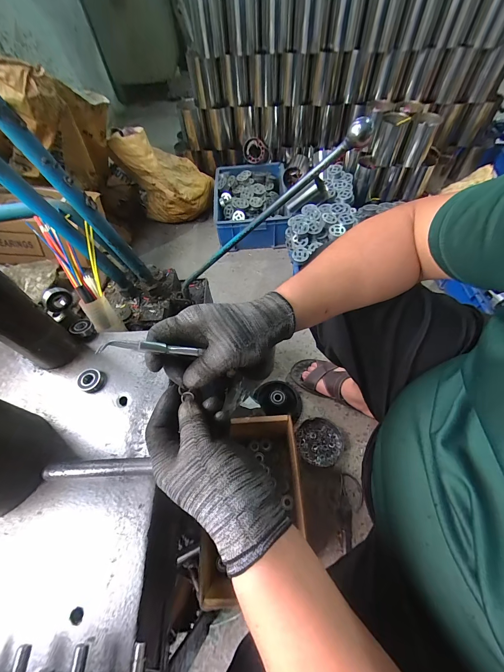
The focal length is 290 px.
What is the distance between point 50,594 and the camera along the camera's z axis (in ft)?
1.00

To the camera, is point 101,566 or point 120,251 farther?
point 120,251

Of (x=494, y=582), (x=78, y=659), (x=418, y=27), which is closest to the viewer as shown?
(x=494, y=582)

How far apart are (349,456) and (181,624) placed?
52.0cm

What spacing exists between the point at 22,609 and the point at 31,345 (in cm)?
30.0

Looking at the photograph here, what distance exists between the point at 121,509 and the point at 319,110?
160.8 cm

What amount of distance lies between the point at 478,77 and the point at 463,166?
33.3 cm

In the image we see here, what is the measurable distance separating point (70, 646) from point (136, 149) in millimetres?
1148

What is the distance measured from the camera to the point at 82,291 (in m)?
0.51

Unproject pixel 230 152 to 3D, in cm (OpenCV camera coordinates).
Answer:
(-10.5, -91.2, 141.8)

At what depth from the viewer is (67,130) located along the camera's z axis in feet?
2.74

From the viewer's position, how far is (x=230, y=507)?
22.3cm

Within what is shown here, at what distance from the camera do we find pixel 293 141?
1487 mm

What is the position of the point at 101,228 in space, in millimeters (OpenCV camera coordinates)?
(-242, -172, 457)

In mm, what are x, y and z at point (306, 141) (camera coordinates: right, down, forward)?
(290, -1032, 1515)

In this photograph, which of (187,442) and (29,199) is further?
(29,199)

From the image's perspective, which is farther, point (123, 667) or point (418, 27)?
point (418, 27)

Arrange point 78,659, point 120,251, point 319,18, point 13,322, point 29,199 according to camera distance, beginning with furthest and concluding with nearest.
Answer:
point 319,18 > point 120,251 > point 29,199 > point 13,322 > point 78,659

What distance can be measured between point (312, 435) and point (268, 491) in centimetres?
58.1

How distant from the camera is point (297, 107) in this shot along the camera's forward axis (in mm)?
1244

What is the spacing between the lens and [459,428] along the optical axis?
27.5 cm

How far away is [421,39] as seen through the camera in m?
1.09

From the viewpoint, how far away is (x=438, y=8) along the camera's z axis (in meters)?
1.05
